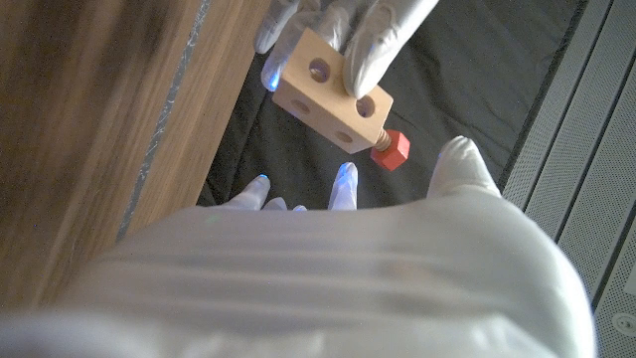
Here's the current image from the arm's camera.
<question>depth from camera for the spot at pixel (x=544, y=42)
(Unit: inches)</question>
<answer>26.9 in</answer>
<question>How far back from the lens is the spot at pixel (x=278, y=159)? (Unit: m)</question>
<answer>0.548 m</answer>
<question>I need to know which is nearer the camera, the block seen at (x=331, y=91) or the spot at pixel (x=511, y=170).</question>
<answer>the block seen at (x=331, y=91)</answer>
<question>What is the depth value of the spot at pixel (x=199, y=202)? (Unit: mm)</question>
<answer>520 mm</answer>
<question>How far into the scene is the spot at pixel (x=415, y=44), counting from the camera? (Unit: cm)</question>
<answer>60.2 cm</answer>
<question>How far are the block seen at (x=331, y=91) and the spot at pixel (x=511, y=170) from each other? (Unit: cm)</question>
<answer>85.5 cm</answer>
